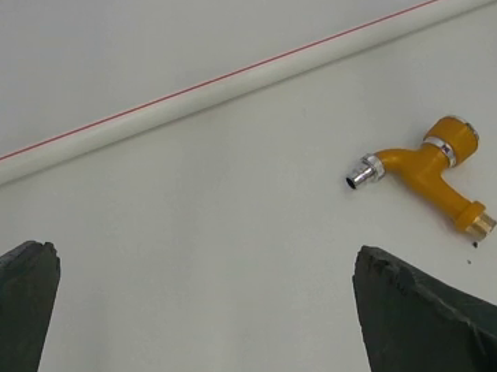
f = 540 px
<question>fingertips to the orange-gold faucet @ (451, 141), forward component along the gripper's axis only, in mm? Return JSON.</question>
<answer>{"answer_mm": 221}</answer>
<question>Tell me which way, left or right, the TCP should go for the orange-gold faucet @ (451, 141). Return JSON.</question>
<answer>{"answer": "right"}</answer>
